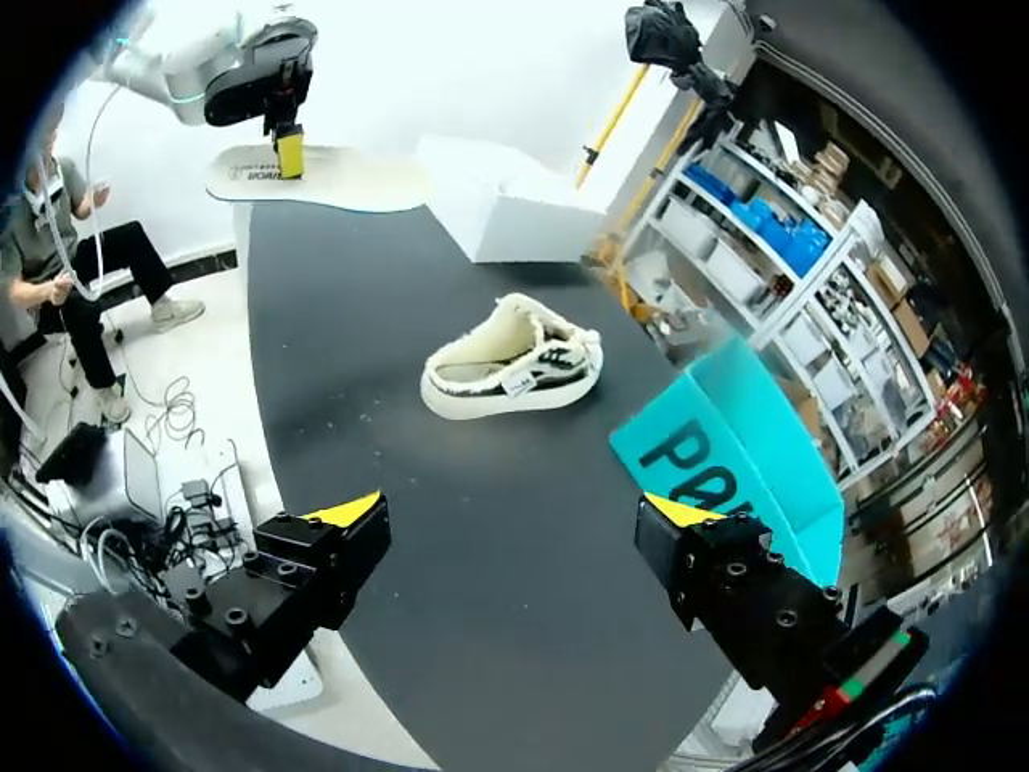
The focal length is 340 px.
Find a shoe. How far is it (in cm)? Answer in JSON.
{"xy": [526, 361], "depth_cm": 35.3}
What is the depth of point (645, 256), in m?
2.38
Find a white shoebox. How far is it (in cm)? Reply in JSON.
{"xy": [505, 208], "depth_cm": 51.4}
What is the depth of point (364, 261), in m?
0.48
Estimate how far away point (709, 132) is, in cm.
135.3
